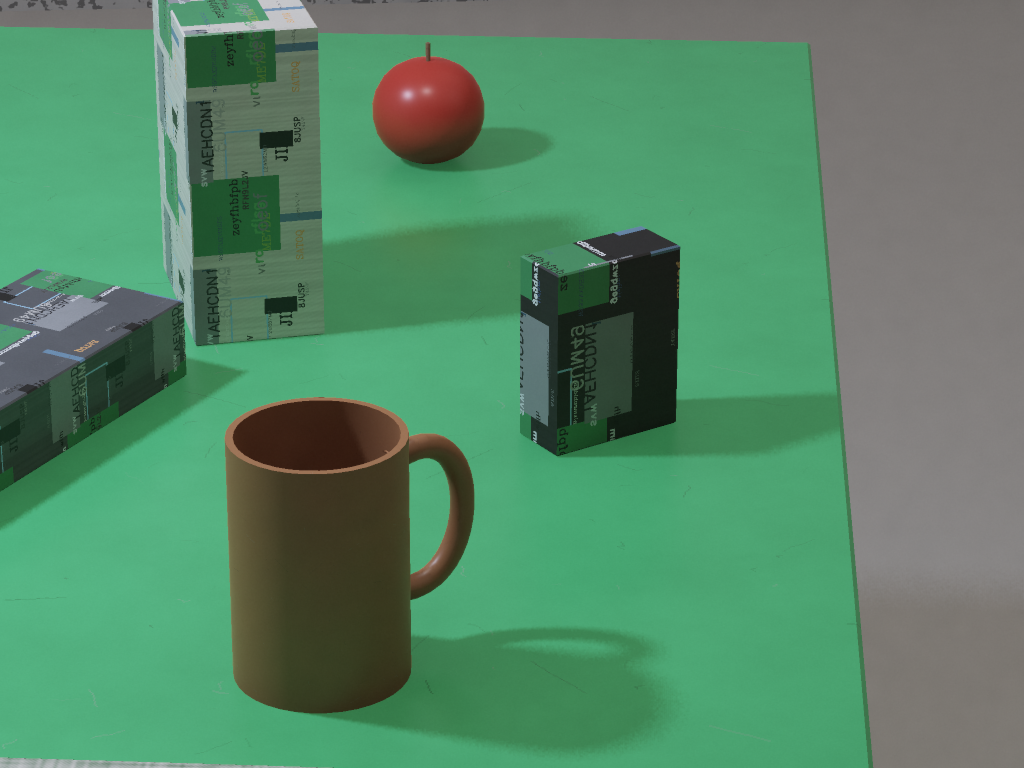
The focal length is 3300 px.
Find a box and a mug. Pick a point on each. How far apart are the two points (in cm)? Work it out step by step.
Box: at (240, 166), depth ≈ 154.9 cm
Mug: at (330, 550), depth ≈ 123.1 cm
Gap across the image ≈ 17.5 cm
Depth gap = 154.9 - 123.1 = 31.8 cm
Straight-line distance = √(gap across the image² + depth gap²) = √(17.5² + 31.8²) = 36.3 cm
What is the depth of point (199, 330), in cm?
157.7
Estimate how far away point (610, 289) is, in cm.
145.2
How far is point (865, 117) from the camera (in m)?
3.88
